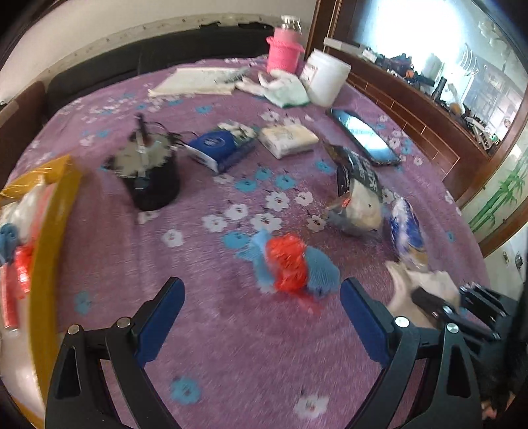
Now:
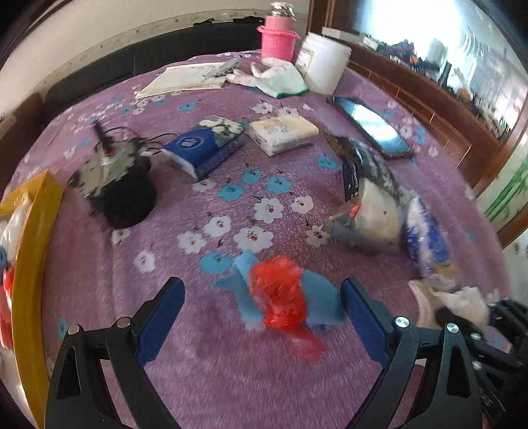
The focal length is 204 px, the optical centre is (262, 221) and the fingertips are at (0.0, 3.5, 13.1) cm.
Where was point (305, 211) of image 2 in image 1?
[306, 204]
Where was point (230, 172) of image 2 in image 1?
[245, 169]
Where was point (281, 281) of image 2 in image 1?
[290, 253]
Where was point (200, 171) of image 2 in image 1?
[220, 166]
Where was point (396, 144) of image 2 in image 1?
[385, 153]
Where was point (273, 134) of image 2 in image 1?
[281, 140]
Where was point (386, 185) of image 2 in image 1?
[372, 186]
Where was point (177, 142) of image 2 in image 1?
[201, 140]
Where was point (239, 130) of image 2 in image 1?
[253, 134]
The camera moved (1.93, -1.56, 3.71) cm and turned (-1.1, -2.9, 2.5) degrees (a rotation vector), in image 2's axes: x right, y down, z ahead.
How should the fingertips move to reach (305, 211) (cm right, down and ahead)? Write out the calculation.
Same point in image 1: (306, 204)
Lens distortion: too large to triangulate
Depth ≈ 16.4 cm
Right of the camera = (x - centre x) × depth / focal length = (305 - 262) × 16.4 / 204 = 3.5 cm
Down from the camera = (y - centre y) × depth / focal length = (211 - 221) × 16.4 / 204 = -0.8 cm
From the fingertips = (right, down, depth) - fingertips = (3.5, -0.8, 16.4) - (0.0, 3.5, 13.1) = (3.5, -4.3, 3.3) cm
Between the fingers? no
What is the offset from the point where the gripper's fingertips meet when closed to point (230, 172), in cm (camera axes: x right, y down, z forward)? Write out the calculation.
Same point in image 1: (245, 169)
Lens distortion: small
Corrected for the turn = (245, 169) rotated by (1.1, 2.9, -2.5) degrees = (253, 166)
Disparity in x = 253 - 230 = 23 px
Pixels from centre = 253 - 262 = -9 px
Depth = (focal length × move right - pixels from centre × move ahead) / disparity = (204 × 1.93 - (-9) × 3.71) / 23 = (393.72 - (-33.39)) / 23 = 427.11 / 23 = 18.6 cm
Right of the camera ≈ -3.0 cm
Down from the camera ≈ -4.7 cm
From the fingertips = (right, down, depth) - fingertips = (-3.0, -4.7, 18.6) - (0.0, 3.5, 13.1) = (-3.0, -8.2, 5.5) cm
Between the fingers? no
